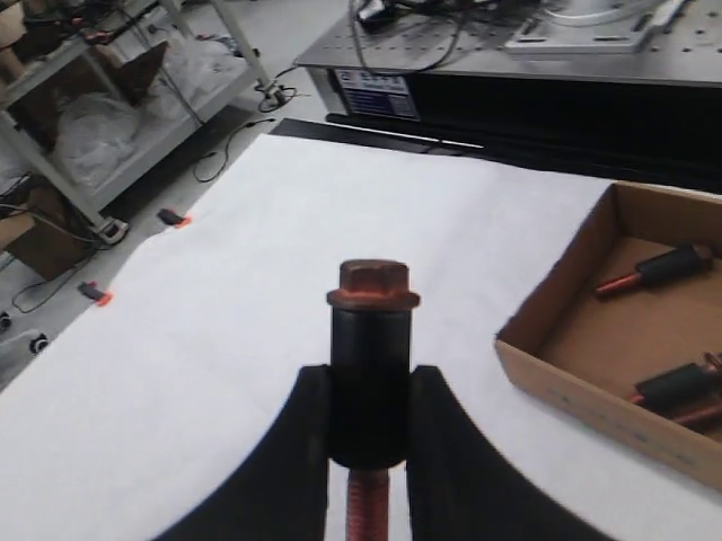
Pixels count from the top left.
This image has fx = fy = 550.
Pixel [181, 242] sits 605 millimeters from the camera.
A string stretched from pixel [533, 493] to pixel [308, 514] would measure 34 millimeters.
Of pixel [308, 514] and pixel [142, 74], the camera is farther from pixel [142, 74].
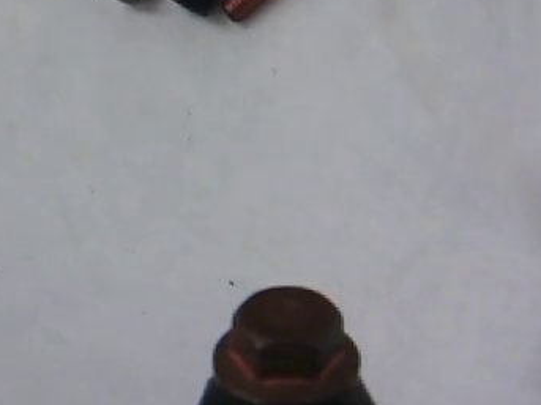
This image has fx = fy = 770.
Pixel [204, 249] sits 253 millimeters from the camera.
A string stretched from pixel [366, 106] to pixel [204, 249] would measure 70 millimeters.
